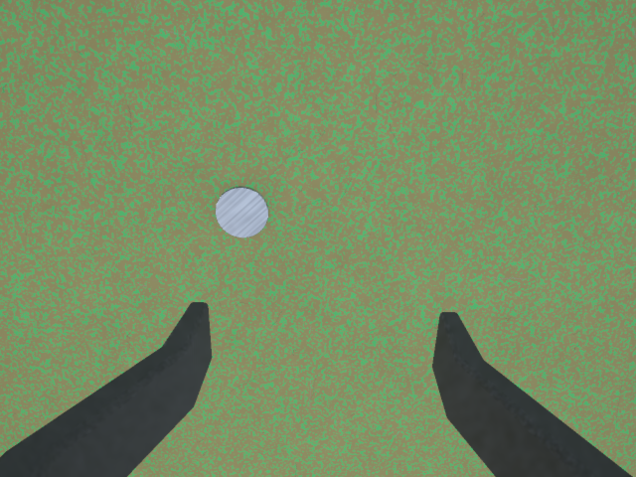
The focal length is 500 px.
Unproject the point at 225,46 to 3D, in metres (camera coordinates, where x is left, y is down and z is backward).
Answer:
(0.029, -0.060, -0.158)

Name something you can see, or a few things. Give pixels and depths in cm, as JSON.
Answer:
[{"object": "coin", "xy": [241, 212], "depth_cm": 17.5}]

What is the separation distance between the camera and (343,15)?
6.09 inches

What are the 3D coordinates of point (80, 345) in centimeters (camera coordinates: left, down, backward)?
(9.3, 4.2, -19.6)

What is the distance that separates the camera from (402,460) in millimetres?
218

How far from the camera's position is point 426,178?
17.3cm

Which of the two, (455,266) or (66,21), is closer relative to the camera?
(66,21)

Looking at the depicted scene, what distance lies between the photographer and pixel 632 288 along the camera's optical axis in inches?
7.45

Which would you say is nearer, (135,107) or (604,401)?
(135,107)

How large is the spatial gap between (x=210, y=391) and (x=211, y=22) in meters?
0.139

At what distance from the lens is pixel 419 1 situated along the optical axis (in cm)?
15.3

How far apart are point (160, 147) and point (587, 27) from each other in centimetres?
14.2

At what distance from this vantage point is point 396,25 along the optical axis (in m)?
0.156

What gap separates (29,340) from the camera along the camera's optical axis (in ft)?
0.640

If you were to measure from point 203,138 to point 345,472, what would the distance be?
0.155 metres

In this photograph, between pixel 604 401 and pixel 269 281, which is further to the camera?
pixel 604 401

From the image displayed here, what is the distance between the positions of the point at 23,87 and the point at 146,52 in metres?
0.042

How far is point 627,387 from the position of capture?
20.5 centimetres
